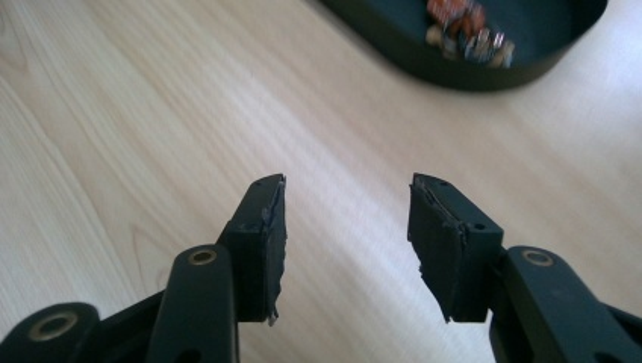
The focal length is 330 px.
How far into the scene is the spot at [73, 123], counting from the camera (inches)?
Roughly 7.8 in from the viewpoint.
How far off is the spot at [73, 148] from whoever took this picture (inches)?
That's 7.6 in.
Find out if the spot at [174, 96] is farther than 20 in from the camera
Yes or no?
No
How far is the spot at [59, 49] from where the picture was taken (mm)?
The camera is 219 mm from the spot at [59, 49].
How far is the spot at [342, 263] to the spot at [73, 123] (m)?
It's about 0.183 m.
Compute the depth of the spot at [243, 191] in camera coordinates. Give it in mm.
It's 184 mm away.
